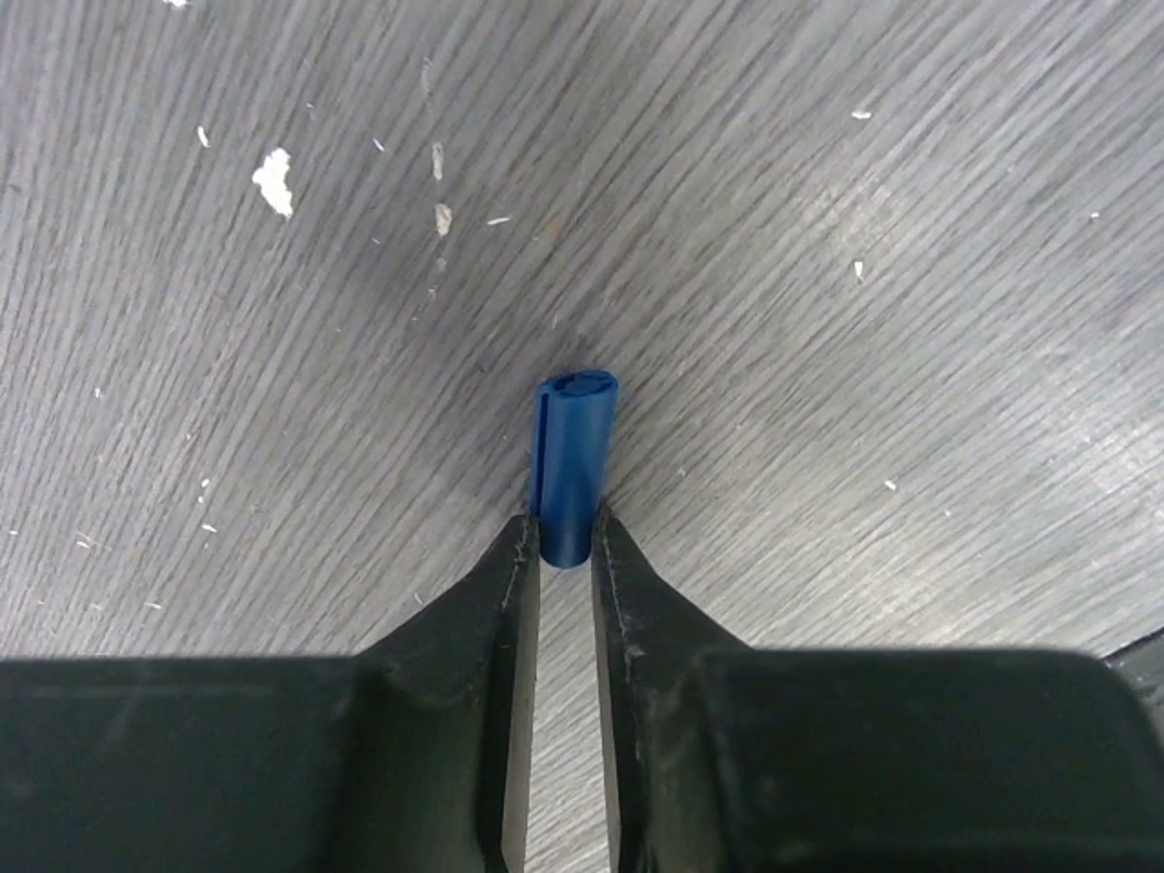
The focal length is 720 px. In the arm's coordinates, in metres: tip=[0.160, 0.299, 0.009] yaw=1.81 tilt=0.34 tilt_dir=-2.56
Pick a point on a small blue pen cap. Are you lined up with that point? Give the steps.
Small blue pen cap: pixel (575, 401)
Spot straight below the gripper: (561, 530)
Gap right in the picture ≈ 0.004 m
Gap up in the picture ≈ 0.036 m
Picture right, in the arm's axes = (cos(yaw), sin(yaw)) = (cos(1.81), sin(1.81)) = (-0.237, 0.972)
Picture up, in the arm's axes = (-sin(yaw), cos(yaw)) = (-0.972, -0.237)
Move = gap right * picture right + gap up * picture up = 0.004 * (-0.237, 0.972) + 0.036 * (-0.972, -0.237) = (-0.036, -0.005) m
Goal = tip + move = (0.160, 0.299) + (-0.036, -0.005) = (0.124, 0.294) m
Distance to move = sqrt((-0.036)^2 + (-0.005)^2) = 0.036 m
Lined up (within 0.02 m)? 0.036 >= 0.02, so no
